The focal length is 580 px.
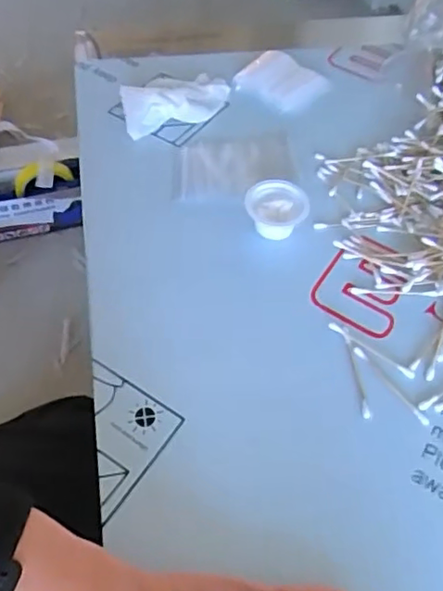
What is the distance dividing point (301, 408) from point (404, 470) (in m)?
0.079

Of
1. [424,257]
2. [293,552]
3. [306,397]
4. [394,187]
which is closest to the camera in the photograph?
[293,552]

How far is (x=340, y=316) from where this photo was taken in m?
0.453

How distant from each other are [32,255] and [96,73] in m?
0.500

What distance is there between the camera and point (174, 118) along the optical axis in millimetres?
568

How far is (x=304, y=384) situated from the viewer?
418 millimetres

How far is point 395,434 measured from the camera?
0.402 meters

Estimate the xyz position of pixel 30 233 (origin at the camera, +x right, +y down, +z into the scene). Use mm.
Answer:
(-351, -114, 1066)

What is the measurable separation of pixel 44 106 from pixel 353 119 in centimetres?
97.1

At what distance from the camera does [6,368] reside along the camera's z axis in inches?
36.31

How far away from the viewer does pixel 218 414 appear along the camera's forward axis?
407 mm

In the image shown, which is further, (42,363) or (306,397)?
(42,363)

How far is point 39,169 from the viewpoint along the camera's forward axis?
3.347ft

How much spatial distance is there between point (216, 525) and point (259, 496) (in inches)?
1.32

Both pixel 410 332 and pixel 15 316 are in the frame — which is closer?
pixel 410 332

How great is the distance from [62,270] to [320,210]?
638 mm

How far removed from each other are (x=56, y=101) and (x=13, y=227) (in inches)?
17.19

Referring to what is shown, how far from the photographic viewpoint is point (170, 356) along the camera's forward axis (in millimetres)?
430

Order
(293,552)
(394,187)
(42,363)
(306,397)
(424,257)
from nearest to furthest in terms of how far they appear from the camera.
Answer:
1. (293,552)
2. (306,397)
3. (424,257)
4. (394,187)
5. (42,363)

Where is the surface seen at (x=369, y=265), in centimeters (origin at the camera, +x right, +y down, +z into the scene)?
(12.5, -2.6, 48.3)

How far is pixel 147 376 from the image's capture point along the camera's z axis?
16.56 inches

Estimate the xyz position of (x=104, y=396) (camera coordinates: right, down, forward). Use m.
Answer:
(-0.082, 0.070, 0.412)

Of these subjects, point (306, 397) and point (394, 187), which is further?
point (394, 187)
